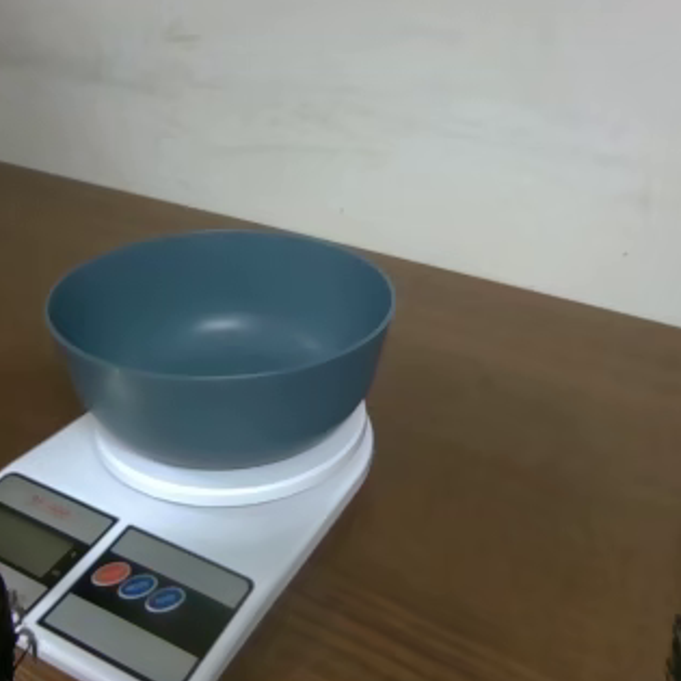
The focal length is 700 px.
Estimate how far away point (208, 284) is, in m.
0.418
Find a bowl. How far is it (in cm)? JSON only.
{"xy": [219, 325], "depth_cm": 42.4}
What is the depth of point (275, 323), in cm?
42.4
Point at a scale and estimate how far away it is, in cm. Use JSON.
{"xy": [148, 552], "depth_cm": 30.4}
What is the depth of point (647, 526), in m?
0.372
